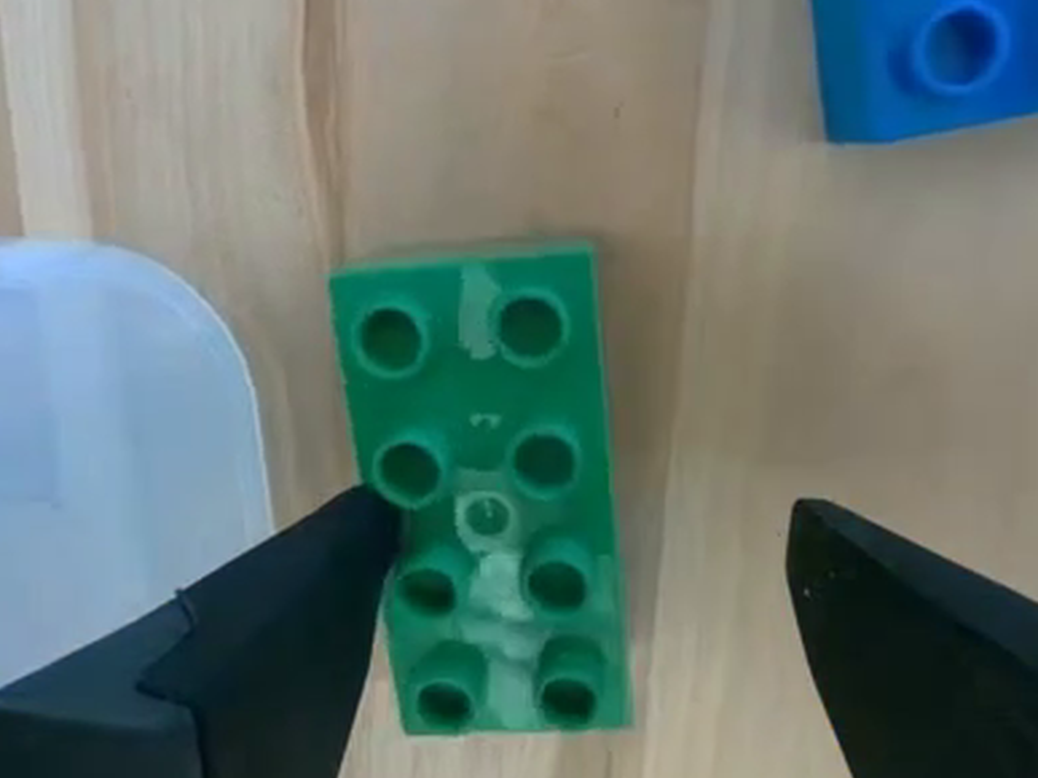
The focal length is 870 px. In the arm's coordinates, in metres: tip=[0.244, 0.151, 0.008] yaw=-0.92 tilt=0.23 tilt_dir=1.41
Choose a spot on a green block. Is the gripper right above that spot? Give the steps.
Green block: pixel (481, 524)
Going straight down, the gripper lands at: (590, 535)
Error right in the picture ≈ -0.012 m
Error up in the picture ≈ 0.002 m
Picture right, in the arm's axes = (cos(yaw), sin(yaw)) = (cos(-0.92), sin(-0.92)) = (0.606, -0.796)
Picture up, in the arm's axes = (-sin(yaw), cos(yaw)) = (0.796, 0.606)
Move = error right · picture right + error up · picture up = -0.012 · (0.606, -0.796) + 0.002 · (0.796, 0.606) = (-0.006, 0.011) m
New position = tip + move = (0.244, 0.151) + (-0.006, 0.011) = (0.238, 0.162) m
Distance to move = √((-0.006)² + 0.011²) = 0.013 m
Lined up (within 0.02 m)? 0.013 < 0.02, so yes
